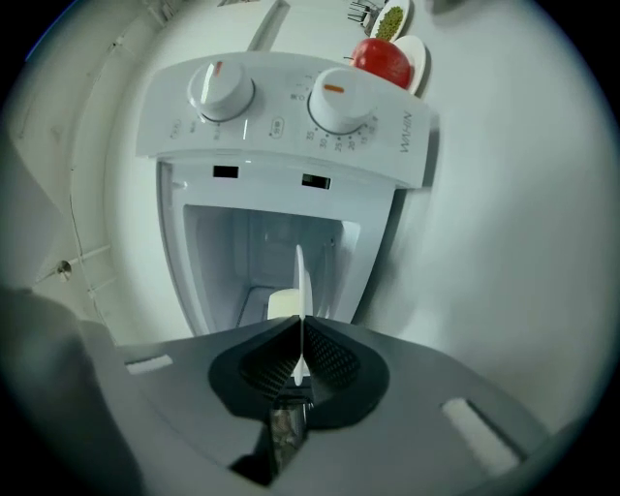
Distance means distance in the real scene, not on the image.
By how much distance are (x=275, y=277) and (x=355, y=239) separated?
0.369 metres

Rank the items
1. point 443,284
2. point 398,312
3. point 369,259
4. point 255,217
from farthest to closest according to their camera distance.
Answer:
point 255,217 > point 369,259 > point 398,312 > point 443,284

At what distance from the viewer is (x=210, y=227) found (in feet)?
0.631

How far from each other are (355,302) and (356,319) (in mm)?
39

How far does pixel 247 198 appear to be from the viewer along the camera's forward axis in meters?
0.125

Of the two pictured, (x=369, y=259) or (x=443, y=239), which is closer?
(x=443, y=239)

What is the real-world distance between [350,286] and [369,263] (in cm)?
3.8

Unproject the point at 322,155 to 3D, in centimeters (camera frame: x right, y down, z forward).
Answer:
(1.0, -6.7, 9.9)

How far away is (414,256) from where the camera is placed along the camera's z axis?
0.406ft

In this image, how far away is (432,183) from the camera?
105 millimetres

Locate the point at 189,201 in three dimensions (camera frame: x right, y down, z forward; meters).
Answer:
(-0.115, -0.043, 0.114)

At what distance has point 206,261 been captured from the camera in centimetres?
18.5

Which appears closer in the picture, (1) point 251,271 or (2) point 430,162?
(2) point 430,162

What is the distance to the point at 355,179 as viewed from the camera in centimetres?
12.9

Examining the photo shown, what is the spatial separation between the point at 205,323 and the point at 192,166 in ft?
0.672

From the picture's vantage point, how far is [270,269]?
0.458 meters

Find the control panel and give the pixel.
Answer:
(282, 127)

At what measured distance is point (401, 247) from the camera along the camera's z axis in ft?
0.469
